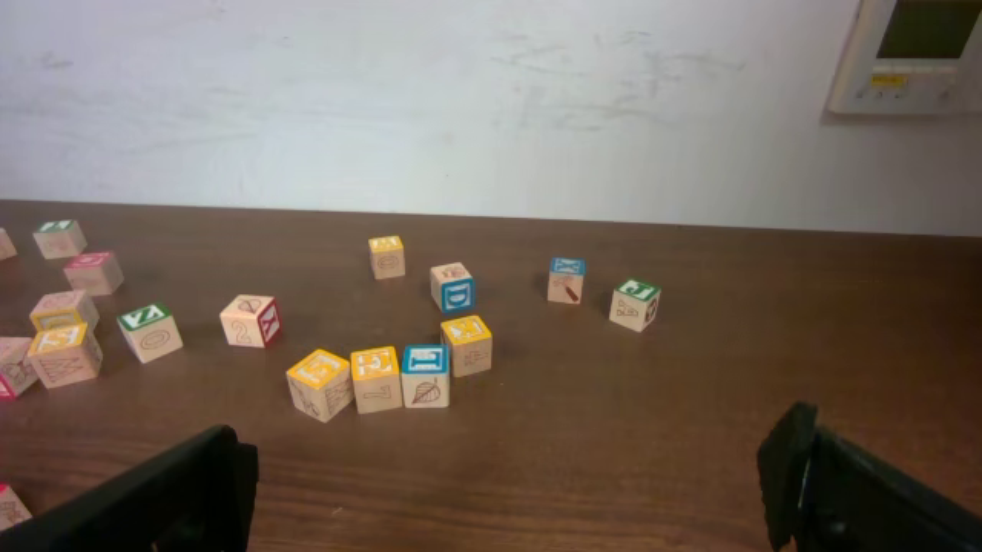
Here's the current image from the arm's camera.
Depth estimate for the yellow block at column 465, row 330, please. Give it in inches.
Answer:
Around 14.5 inches.
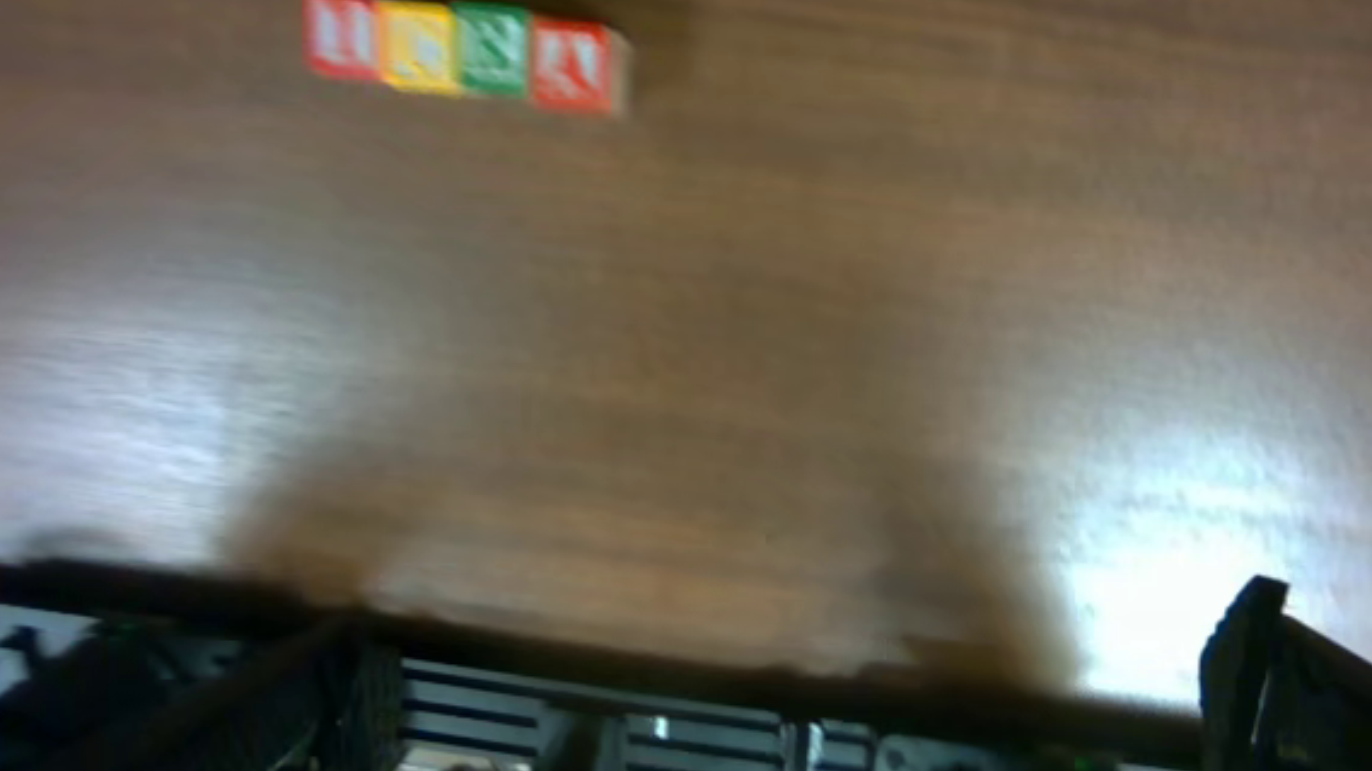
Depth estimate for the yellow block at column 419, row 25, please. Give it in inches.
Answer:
Around 12.1 inches.
